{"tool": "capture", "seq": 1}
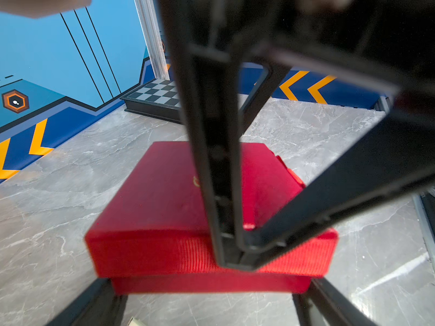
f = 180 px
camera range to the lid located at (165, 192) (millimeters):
78
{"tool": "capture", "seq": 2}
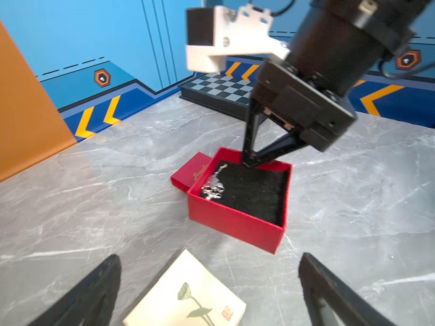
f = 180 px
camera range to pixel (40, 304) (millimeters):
222
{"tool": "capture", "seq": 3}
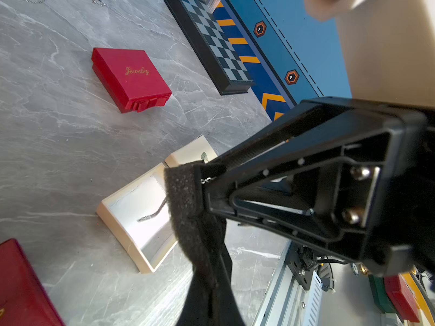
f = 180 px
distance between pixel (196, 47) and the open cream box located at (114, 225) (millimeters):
464
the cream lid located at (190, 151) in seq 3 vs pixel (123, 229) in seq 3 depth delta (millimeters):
114
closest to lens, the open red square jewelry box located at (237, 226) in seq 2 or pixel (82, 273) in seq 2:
open red square jewelry box located at (237, 226) in seq 2
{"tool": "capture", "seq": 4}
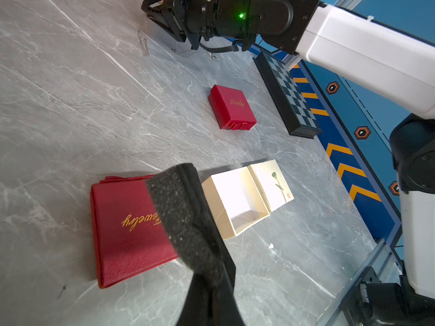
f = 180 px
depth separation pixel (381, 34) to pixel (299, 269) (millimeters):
133
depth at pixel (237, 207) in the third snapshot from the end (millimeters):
163
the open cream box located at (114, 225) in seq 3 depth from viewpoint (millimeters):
186
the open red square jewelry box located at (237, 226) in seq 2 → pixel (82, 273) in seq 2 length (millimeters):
240
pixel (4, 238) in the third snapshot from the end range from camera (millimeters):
285
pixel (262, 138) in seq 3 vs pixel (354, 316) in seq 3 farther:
pixel (354, 316) in seq 3
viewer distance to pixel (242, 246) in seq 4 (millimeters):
288
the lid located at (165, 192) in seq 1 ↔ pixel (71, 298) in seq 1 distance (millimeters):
254
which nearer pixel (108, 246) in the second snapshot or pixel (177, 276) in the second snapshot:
pixel (177, 276) in the second snapshot
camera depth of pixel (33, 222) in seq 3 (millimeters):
163
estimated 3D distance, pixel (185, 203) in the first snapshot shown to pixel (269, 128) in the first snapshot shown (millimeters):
400
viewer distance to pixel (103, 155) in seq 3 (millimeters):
227
